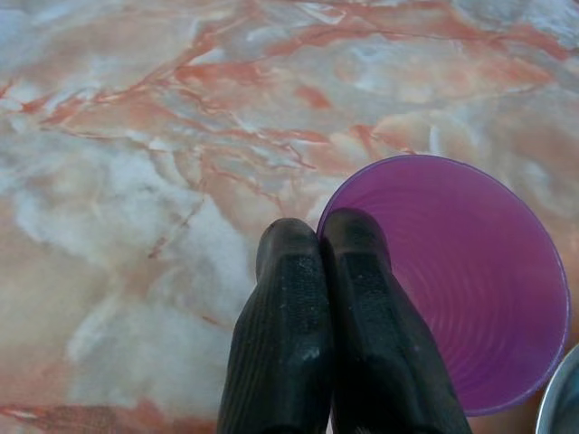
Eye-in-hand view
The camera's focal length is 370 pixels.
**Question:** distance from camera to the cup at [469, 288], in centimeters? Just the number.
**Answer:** 13

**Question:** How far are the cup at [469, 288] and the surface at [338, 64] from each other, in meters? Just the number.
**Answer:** 0.22

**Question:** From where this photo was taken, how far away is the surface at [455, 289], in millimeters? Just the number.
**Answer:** 134

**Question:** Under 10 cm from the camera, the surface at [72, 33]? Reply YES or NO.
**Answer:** NO

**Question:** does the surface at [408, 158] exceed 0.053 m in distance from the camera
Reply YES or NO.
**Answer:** YES

